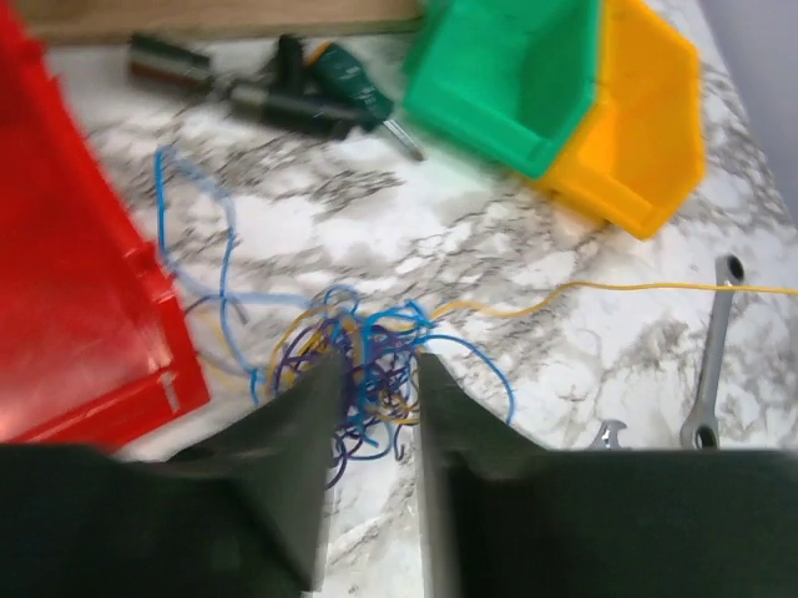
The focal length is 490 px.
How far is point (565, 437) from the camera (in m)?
0.351
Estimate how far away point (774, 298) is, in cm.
54.0
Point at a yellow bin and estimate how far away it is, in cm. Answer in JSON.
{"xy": [630, 165], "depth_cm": 44.4}
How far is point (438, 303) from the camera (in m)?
0.330
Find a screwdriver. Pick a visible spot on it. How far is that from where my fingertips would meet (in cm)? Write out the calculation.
Where the fingertips would meet: pixel (381, 366), depth ≈ 14.9 cm
Screwdriver: pixel (339, 75), depth ≈ 30.5 cm
Ahead = object depth - fingertip depth = 30.5 - 14.9 = 15.6 cm
Right of the fingertips ≈ -3.3 cm
Down from the fingertips ≈ -16.3 cm
Total distance = √(ahead² + right² + down²) = √(15.6² + (-3.3)² + (-16.3)²) = 22.8 cm
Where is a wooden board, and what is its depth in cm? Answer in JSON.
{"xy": [59, 21], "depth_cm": 25.1}
